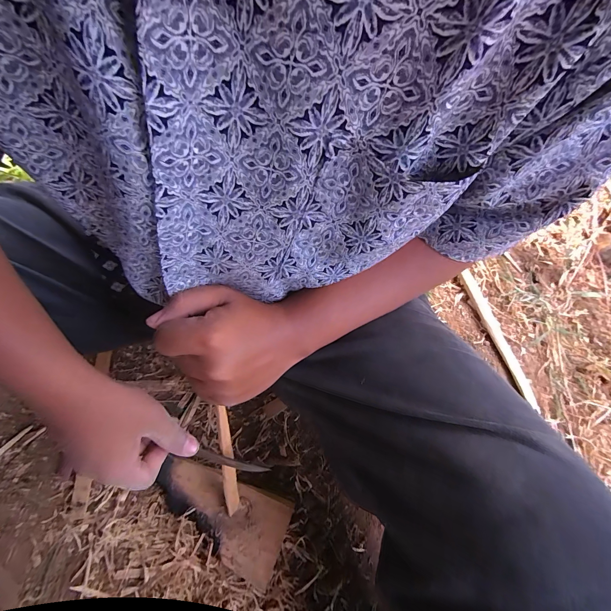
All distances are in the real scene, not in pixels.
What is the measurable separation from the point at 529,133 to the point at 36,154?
0.975ft

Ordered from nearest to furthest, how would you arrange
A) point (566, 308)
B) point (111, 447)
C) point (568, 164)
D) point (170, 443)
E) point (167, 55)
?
point (167, 55), point (568, 164), point (111, 447), point (170, 443), point (566, 308)

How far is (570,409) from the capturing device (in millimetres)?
566

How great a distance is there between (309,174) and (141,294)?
0.187 meters

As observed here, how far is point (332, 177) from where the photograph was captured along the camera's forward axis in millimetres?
184

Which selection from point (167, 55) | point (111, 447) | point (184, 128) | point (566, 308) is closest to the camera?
point (167, 55)

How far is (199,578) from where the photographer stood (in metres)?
0.358

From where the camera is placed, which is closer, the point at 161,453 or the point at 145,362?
the point at 161,453

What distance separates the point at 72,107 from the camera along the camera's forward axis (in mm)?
174

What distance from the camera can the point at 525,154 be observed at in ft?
0.602

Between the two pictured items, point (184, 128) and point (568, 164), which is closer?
point (184, 128)

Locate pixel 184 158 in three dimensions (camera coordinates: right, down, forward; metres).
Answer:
(-0.068, -0.083, 0.172)

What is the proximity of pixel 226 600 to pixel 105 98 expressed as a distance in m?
0.481

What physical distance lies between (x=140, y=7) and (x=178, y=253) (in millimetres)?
133

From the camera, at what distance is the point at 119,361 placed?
0.480m

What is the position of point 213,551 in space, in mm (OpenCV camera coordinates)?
(-108, 290, 360)

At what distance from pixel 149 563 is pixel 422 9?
0.537 metres

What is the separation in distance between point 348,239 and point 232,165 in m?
0.090

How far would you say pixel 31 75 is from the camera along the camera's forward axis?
0.528 feet

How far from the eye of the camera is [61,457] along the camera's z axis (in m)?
0.421

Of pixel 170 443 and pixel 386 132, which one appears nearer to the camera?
pixel 386 132

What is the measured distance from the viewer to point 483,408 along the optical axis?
0.767ft

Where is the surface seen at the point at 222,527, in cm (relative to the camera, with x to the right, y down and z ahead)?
(-10.1, 27.0, 37.1)
